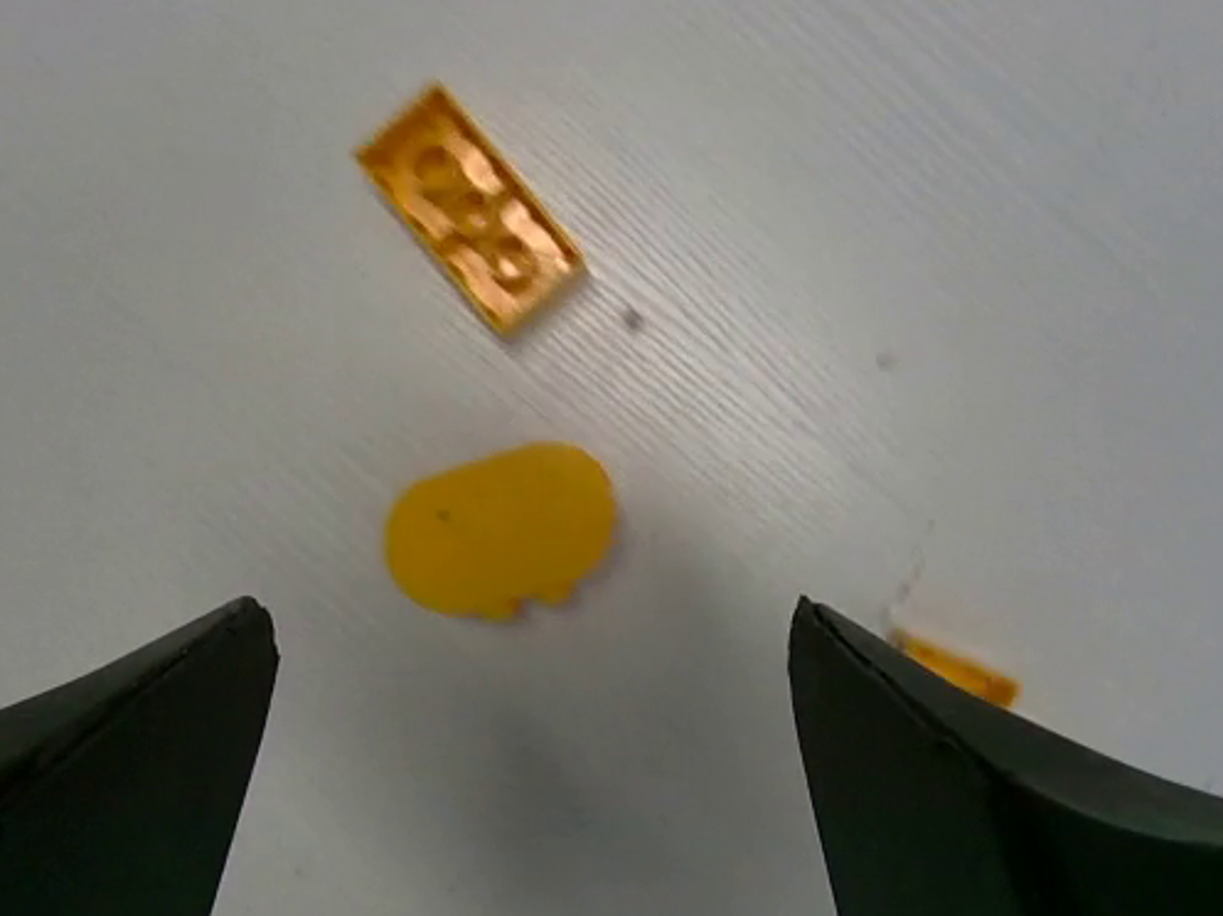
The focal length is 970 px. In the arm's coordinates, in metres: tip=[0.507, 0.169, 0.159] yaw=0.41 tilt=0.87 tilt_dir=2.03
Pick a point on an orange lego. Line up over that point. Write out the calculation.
Orange lego: pixel (431, 161)
Going straight down, the gripper lands at: (571, 571)
Error right in the picture ≈ -0.039 m
Error up in the picture ≈ 0.110 m
Picture right, in the arm's axes = (cos(yaw), sin(yaw)) = (cos(0.41), sin(0.41)) = (0.917, 0.399)
Picture up, in the arm's axes = (-sin(yaw), cos(yaw)) = (-0.399, 0.917)
Move = error right × picture right + error up × picture up = -0.039 × (0.917, 0.399) + 0.110 × (-0.399, 0.917) = (-0.080, 0.085) m
Target = tip + move = (0.507, 0.169) + (-0.080, 0.085) = (0.427, 0.254) m
Distance to move = √((-0.080)² + 0.085²) = 0.117 m
Lined up to begin with (within 0.02 m)? 0.117 ≥ 0.02, so no
